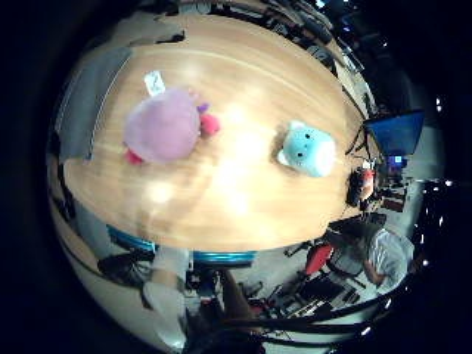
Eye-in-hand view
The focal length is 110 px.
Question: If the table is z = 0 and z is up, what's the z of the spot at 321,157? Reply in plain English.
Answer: Relative to the table, the height of the spot at 321,157 is 8.8 centimeters.

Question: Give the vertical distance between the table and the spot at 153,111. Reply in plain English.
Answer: Measured up from the table, the spot at 153,111 is at 8.6 centimeters.

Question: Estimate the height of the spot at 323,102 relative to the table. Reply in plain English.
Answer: The spot at 323,102 is 0.0 centimeters above the table.

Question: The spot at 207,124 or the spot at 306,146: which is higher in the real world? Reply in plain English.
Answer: The one that's higher is the spot at 306,146.

